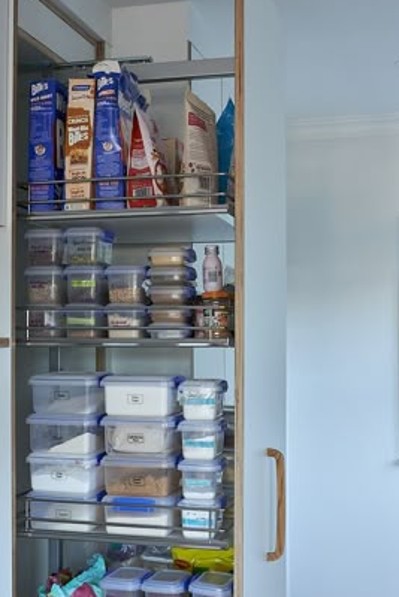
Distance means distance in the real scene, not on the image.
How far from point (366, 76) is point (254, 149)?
1.31 metres

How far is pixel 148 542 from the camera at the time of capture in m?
1.72

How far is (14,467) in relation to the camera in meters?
1.76

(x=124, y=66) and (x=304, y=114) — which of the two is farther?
(x=304, y=114)

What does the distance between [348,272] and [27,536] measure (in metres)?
2.00

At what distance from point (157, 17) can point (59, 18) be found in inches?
13.3

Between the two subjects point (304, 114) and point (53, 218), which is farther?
point (304, 114)

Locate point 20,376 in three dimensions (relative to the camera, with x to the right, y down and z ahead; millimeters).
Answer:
(-427, 187, 1965)

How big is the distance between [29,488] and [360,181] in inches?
80.0

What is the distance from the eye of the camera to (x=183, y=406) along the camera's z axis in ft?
5.90

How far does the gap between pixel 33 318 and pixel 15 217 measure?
24 centimetres

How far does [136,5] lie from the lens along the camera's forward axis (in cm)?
230

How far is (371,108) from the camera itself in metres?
3.25

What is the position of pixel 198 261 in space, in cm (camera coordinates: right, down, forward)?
(0, -10, 236)

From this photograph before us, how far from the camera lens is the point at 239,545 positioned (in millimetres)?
1582

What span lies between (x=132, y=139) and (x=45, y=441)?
0.70 meters

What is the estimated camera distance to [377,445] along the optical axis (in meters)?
3.31

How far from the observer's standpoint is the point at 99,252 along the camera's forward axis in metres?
1.92

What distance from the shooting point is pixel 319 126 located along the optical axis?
3.42 meters

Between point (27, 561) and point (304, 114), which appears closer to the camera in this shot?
point (27, 561)

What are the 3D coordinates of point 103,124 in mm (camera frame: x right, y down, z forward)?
(-204, -371, 1803)
